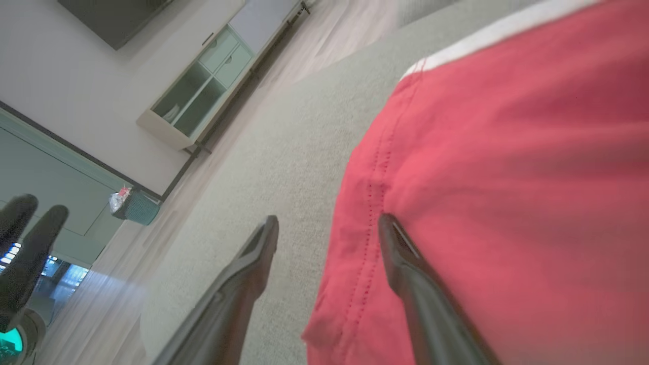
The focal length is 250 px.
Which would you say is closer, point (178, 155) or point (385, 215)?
point (385, 215)

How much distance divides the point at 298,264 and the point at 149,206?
2.159m

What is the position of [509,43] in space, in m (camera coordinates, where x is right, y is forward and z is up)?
(0.067, 0.088, 0.058)

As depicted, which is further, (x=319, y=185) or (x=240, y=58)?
(x=240, y=58)

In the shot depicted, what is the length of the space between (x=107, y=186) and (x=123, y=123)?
21.06 inches

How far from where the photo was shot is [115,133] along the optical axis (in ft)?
5.810

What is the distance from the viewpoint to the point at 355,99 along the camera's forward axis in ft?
0.793

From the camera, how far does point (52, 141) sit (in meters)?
1.641

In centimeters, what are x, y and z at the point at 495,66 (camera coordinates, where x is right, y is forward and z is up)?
(6.5, 9.3, 5.2)

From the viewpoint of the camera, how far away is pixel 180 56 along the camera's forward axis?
2.031m

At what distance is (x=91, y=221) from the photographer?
195.5 cm

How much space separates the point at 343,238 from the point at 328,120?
174mm

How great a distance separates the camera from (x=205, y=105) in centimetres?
194.1

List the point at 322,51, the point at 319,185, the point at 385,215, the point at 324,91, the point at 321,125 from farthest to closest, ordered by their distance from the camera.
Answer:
the point at 322,51
the point at 324,91
the point at 321,125
the point at 319,185
the point at 385,215

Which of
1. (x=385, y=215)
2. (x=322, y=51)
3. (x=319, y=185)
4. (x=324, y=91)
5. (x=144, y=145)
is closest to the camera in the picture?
(x=385, y=215)

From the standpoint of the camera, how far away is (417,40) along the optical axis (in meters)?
0.237

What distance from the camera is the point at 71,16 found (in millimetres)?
1556

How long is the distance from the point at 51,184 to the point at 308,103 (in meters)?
2.446

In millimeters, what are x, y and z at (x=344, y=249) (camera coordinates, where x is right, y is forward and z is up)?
(8, 104, -20)

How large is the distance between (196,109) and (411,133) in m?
2.174

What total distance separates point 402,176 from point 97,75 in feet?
7.974

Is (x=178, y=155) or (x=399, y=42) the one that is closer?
(x=399, y=42)

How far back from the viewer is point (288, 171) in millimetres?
246
